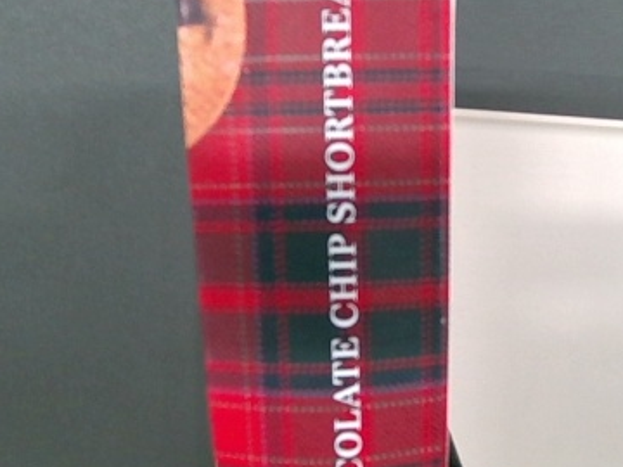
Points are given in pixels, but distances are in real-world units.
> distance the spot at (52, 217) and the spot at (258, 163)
0.235 metres
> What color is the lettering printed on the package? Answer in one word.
White
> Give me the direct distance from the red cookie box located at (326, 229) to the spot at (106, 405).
0.259 metres
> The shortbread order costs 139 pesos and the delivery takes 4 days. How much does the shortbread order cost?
The shortbread order costs 139 pesos.
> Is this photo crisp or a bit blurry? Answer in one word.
Blurry
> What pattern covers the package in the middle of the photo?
Red and dark green tartan plaid
